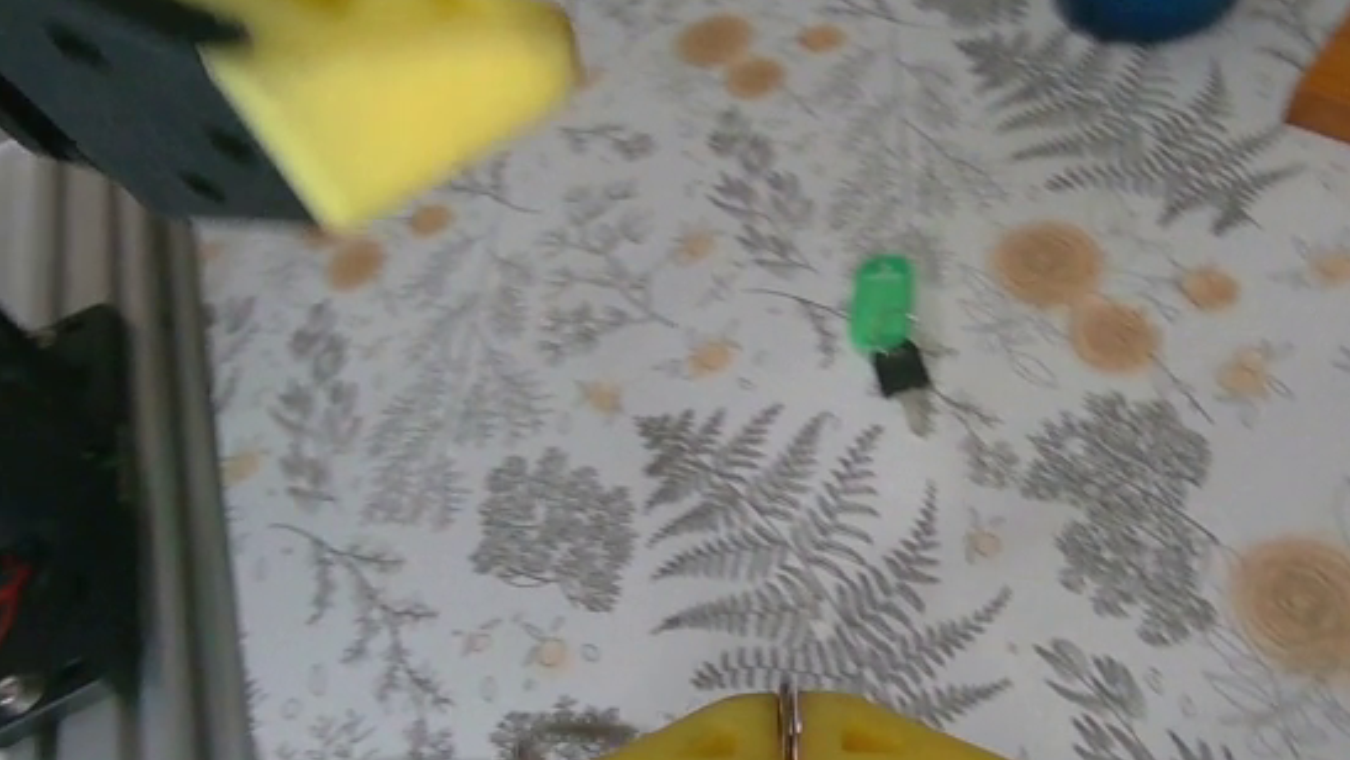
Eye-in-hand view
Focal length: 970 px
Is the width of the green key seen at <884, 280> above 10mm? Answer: yes
